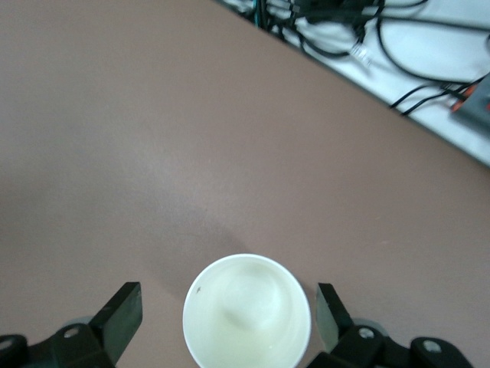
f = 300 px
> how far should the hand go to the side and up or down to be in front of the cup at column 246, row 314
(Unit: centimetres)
1.0 centimetres to the right, 5.6 centimetres down
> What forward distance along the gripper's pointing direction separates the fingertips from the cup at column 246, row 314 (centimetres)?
8.8 centimetres
